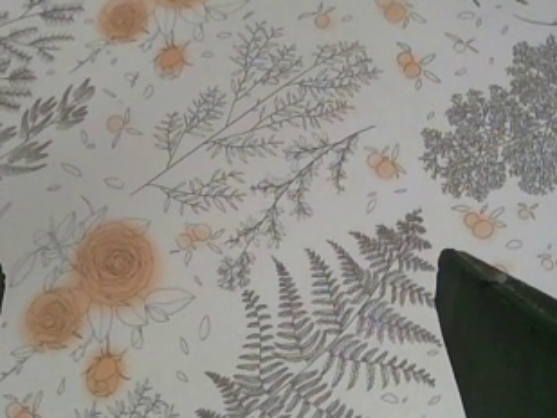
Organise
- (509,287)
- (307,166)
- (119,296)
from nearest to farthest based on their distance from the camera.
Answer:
(509,287), (119,296), (307,166)

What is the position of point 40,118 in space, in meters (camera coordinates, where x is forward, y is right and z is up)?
(0.381, -0.133, 0.051)

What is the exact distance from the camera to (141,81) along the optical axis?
0.391 meters

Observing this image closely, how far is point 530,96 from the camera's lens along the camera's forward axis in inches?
16.13

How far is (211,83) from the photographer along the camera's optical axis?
0.395 metres

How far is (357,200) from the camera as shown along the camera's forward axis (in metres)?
0.387

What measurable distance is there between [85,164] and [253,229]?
0.098m

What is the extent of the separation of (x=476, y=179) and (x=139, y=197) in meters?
0.183

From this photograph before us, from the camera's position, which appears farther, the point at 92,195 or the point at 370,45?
the point at 370,45

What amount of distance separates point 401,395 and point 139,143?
19.0 centimetres

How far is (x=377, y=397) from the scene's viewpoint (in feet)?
1.201

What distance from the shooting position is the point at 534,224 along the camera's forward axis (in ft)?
1.290

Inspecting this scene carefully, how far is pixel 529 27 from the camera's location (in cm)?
41.9

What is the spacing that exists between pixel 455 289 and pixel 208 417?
24.5 cm

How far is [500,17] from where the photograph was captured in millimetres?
419

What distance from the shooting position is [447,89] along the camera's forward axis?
406mm

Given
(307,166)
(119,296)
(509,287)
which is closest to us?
(509,287)

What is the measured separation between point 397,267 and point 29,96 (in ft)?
0.730

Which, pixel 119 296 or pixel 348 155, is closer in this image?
pixel 119 296

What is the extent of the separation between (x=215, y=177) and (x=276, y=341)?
3.64 inches

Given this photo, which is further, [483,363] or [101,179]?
[101,179]

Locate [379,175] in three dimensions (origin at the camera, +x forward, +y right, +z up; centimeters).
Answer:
(39.1, 5.4, 1.9)

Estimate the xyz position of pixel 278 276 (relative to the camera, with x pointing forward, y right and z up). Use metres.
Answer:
(0.375, -0.001, -0.035)
